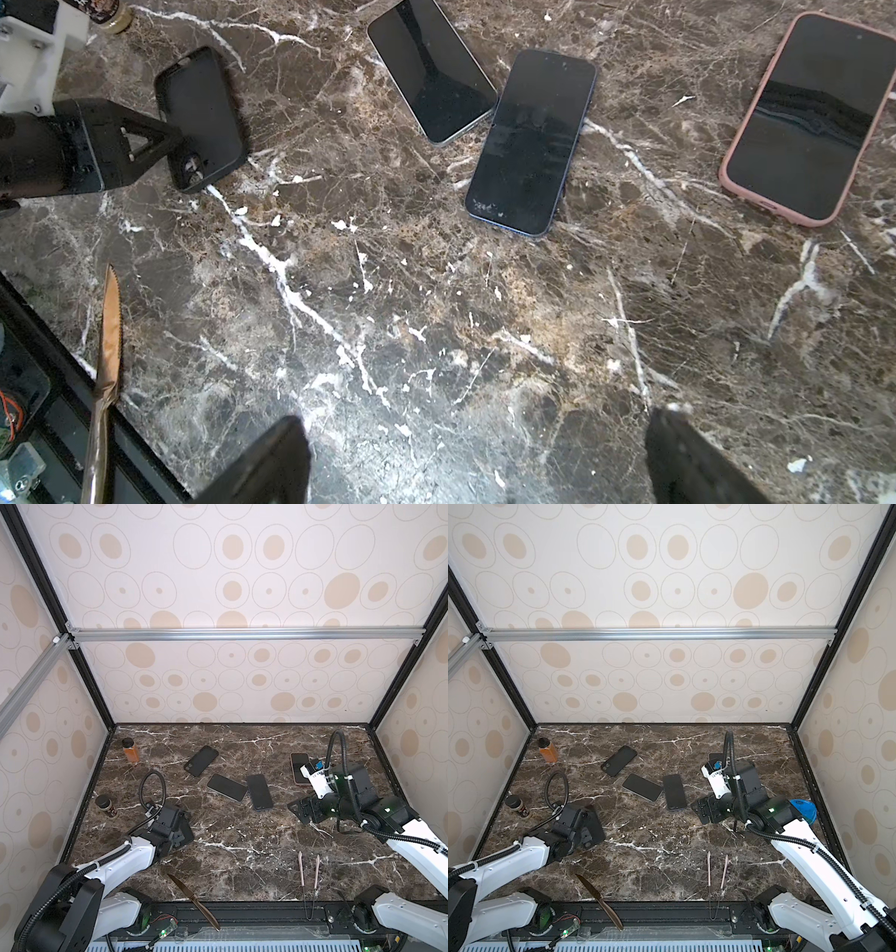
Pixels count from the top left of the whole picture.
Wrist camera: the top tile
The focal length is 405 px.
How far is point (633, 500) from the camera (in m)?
0.250
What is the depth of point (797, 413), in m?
0.246
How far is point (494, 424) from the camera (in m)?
0.277
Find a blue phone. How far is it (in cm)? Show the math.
Position in the image: (528, 142)
Edges: (503, 227), (560, 53)
Size in pixels = √((560 - 503)² + (227 - 53)²) = 183 px
True size ≈ 14.5 cm
Distance = focal length · true size / size in pixels = 405 · 14.5 / 183 = 32.1 cm
